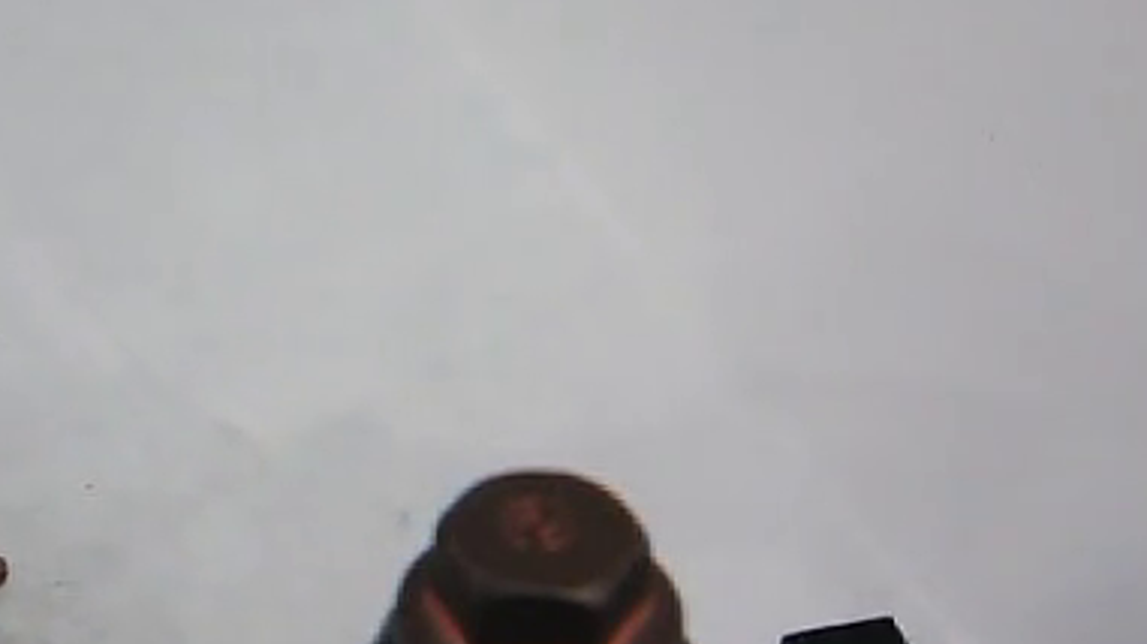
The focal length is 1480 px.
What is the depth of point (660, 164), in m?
0.800
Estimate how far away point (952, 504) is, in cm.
75.6
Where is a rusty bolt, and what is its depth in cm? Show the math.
Position in the image: (534, 609)
Endpoints: (401, 594), (672, 594)
Size in pixels = 672 - 401 = 271 px
Real size ~ 1.9 cm
Depth = focal length * real size / size in pixels = 1480 * 1.9 / 271 = 10.4 cm
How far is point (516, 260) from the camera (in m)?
0.734
